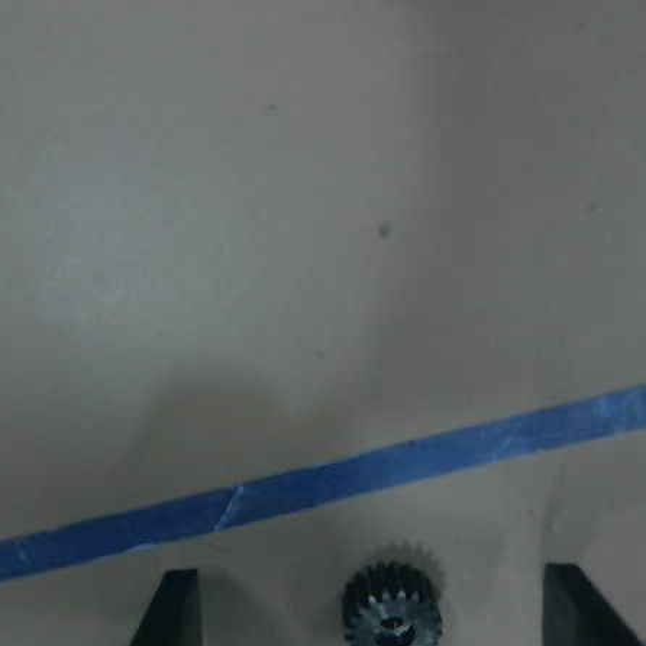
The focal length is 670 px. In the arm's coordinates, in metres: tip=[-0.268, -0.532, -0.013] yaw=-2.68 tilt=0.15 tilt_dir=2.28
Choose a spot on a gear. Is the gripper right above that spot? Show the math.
Gear: at (391, 614)
Where the gripper would land: (368, 591)
Offset right in the picture ≈ 0.004 m
Offset up in the picture ≈ 0.003 m
Picture right, in the arm's axes = (cos(yaw), sin(yaw)) = (cos(-2.68), sin(-2.68)) = (-0.895, -0.445)
Picture up, in the arm's axes = (-sin(yaw), cos(yaw)) = (0.445, -0.895)
Move = offset right × picture right + offset up × picture up = 0.004 × (-0.895, -0.445) + 0.003 × (0.445, -0.895) = (-0.002, -0.004) m
New position = tip + move = (-0.268, -0.532) + (-0.002, -0.004) = (-0.270, -0.536) m
Distance to move = √((-0.002)² + (-0.004)²) = 0.004 m
Lined up (within 0.02 m)? 0.004 < 0.02, so yes
